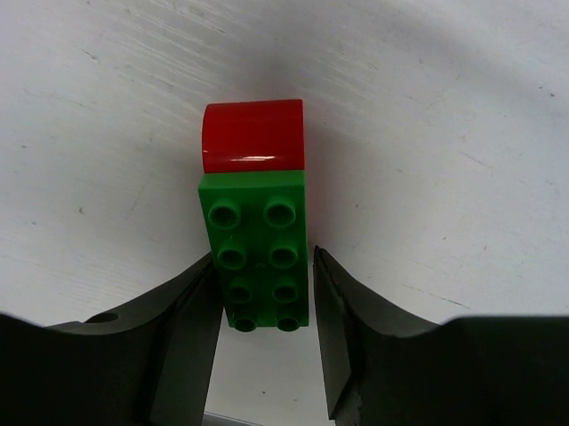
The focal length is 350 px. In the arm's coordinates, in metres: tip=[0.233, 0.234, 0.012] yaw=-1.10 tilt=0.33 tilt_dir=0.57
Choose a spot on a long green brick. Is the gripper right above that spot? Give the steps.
Long green brick: pixel (253, 209)
Where the gripper would land: (270, 256)
Offset right in the image ≈ -0.001 m
Offset up in the image ≈ 0.041 m
Image right, in the arm's axes = (cos(yaw), sin(yaw)) = (cos(-1.10), sin(-1.10)) = (0.454, -0.891)
Image up, in the arm's axes = (-sin(yaw), cos(yaw)) = (0.891, 0.454)
Move = offset right × image right + offset up × image up = -0.001 × (0.454, -0.891) + 0.041 × (0.891, 0.454) = (0.036, 0.020) m
Goal = tip + move = (0.233, 0.234) + (0.036, 0.020) = (0.269, 0.254) m
Length of the move = √(0.036² + 0.020²) = 0.041 m
Lined up (within 0.02 m)? 0.041 ≥ 0.02, so no
